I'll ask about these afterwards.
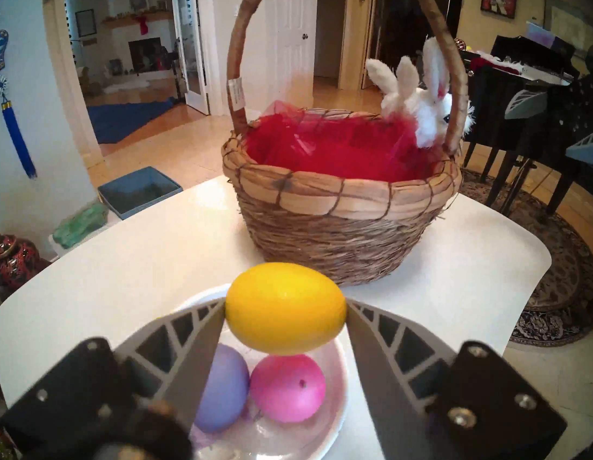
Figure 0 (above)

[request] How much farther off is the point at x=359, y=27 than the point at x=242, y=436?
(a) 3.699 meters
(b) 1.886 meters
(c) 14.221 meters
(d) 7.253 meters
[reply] a
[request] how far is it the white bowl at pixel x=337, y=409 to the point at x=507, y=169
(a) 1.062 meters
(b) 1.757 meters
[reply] b
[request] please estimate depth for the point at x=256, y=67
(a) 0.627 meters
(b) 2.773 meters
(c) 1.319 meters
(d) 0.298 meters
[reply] b
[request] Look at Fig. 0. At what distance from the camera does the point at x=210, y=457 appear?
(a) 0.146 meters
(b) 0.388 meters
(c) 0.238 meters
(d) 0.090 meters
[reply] a
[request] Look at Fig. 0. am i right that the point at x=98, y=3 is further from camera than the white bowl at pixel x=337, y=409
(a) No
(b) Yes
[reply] b
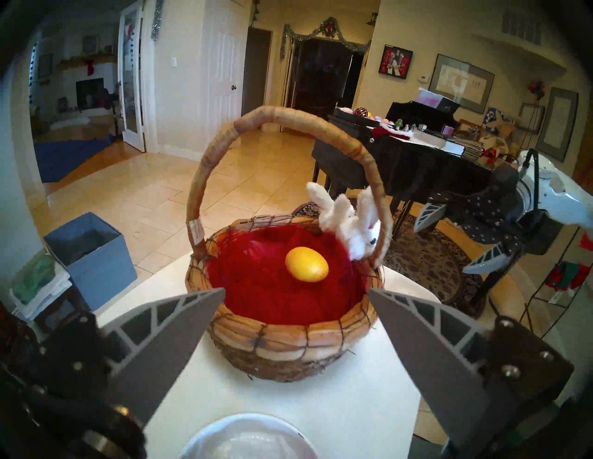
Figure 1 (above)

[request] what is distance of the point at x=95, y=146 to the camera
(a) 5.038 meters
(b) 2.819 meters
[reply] b
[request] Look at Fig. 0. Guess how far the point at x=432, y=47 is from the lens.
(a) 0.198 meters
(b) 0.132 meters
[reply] a
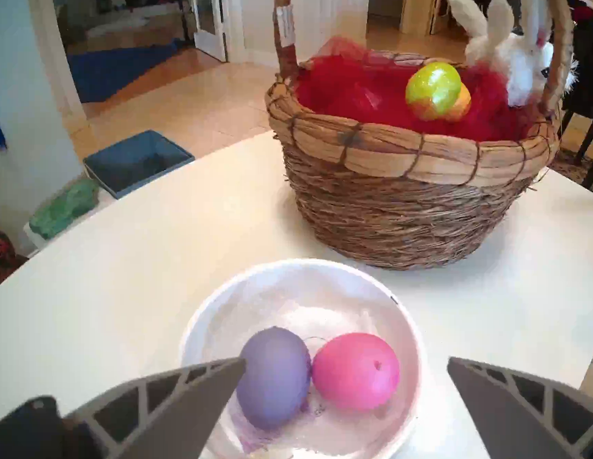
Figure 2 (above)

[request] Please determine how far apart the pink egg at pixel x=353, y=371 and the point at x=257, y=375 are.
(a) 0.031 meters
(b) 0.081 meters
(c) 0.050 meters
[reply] c
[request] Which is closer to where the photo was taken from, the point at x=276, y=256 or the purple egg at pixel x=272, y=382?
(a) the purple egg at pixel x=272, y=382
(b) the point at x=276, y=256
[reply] a
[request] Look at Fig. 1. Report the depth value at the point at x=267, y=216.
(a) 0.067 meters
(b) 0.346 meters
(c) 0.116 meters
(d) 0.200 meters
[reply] b
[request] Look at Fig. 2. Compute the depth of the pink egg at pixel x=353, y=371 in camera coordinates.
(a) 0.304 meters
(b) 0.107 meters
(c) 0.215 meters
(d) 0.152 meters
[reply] d
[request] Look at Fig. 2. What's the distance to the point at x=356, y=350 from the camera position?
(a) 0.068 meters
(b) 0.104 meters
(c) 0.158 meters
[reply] c
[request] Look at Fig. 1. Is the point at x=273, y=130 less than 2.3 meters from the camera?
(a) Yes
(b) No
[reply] b
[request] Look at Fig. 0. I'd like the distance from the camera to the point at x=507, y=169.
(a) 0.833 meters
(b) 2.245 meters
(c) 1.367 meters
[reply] c
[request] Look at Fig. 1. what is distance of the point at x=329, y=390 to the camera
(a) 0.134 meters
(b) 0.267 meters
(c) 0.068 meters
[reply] b
